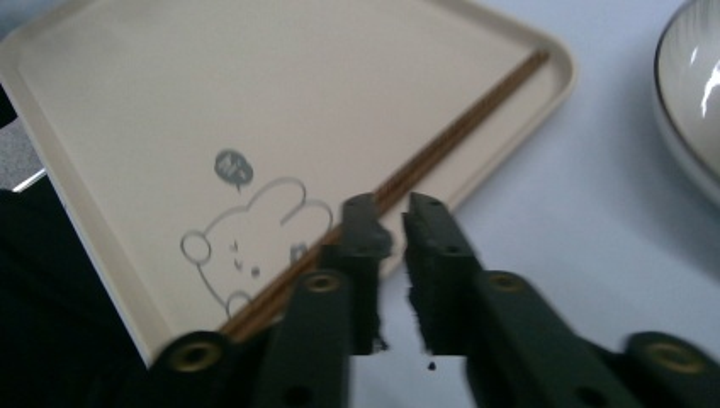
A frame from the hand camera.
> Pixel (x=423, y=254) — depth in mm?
Approx. 82 mm.
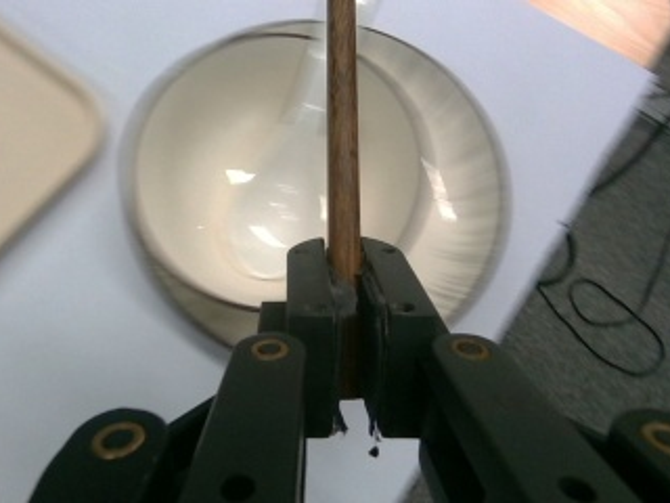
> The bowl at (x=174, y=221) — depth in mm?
Approx. 177 mm.
